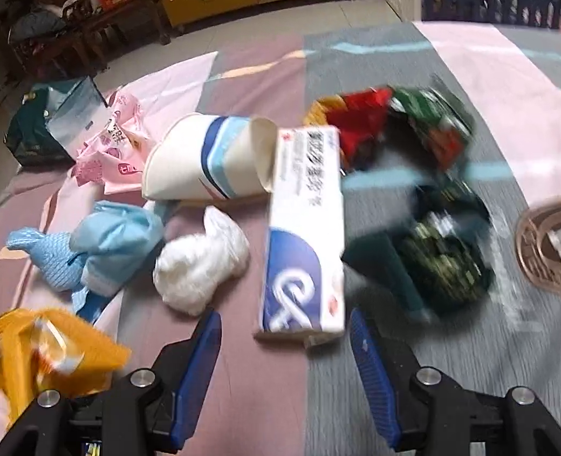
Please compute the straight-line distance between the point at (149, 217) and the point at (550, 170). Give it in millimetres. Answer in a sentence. The straight-line distance between the point at (149, 217) and the point at (550, 170) is 288mm.
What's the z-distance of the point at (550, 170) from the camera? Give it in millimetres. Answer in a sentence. In this image, the depth of the point at (550, 170) is roughly 189mm.
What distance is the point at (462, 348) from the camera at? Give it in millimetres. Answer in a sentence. From the viewpoint of this photo, the point at (462, 348) is 144mm away.
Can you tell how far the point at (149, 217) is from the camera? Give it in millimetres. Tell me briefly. The depth at the point at (149, 217) is 189mm.
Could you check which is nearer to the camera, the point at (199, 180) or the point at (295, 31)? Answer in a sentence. In this photo, of the point at (199, 180) and the point at (295, 31), the one closer to the camera is the point at (199, 180).
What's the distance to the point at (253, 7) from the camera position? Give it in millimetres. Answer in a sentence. The camera sees the point at (253, 7) at a depth of 1899mm.
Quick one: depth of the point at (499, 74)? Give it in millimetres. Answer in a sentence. Relative to the camera, the point at (499, 74) sits at a depth of 270mm.
